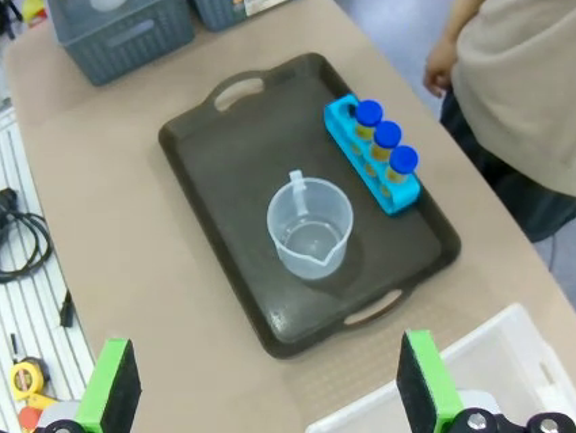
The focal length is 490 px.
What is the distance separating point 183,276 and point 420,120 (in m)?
0.414

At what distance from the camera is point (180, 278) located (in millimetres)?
652

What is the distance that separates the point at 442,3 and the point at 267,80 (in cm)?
163.3

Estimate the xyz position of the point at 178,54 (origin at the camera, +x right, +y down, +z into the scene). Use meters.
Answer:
(-0.187, -0.278, 0.804)

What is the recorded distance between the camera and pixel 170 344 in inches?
24.38

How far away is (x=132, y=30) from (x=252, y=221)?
14.28 inches

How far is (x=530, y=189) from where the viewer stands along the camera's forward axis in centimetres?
74.9

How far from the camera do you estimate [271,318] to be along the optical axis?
0.620 meters

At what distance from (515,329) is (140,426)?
1.585 ft

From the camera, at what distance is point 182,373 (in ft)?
1.982

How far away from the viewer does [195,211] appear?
2.142 ft

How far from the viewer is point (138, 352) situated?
0.618 metres

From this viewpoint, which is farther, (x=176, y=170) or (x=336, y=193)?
(x=176, y=170)

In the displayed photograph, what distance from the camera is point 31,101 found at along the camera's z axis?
79.8cm

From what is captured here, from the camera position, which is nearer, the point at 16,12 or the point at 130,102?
the point at 130,102

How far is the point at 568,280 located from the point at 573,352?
1071 millimetres

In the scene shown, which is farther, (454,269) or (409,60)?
(409,60)

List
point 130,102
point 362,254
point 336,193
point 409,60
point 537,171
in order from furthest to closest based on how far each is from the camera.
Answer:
point 409,60, point 130,102, point 537,171, point 362,254, point 336,193

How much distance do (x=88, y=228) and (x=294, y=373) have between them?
14.39 inches

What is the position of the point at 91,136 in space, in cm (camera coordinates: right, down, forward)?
(-32.0, -13.0, 75.4)

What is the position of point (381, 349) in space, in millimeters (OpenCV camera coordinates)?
(118, 166, 598)

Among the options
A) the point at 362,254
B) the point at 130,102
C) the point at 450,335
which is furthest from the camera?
the point at 130,102

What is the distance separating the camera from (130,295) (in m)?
0.649
